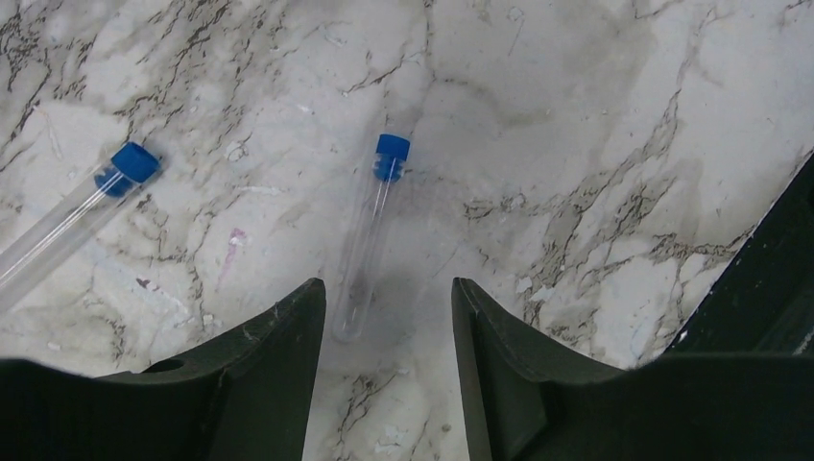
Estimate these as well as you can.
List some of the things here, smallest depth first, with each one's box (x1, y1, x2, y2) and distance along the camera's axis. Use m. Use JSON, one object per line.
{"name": "clear test tube", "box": [0, 142, 159, 313], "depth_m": 0.152}
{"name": "clear test tube", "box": [332, 133, 410, 343], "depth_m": 0.175}

